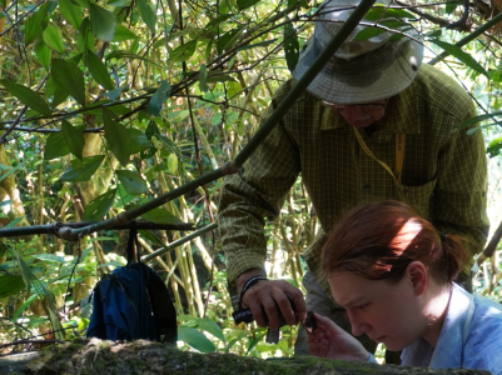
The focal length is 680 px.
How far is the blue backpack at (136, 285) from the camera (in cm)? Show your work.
Endpoints: (131, 227), (131, 340)
Real size: about 27.0 cm
Apparent size = 340 - 227 = 113 px
Distance = focal length * real size / apparent size = 680 * 27.0 / 113 = 162.5 cm
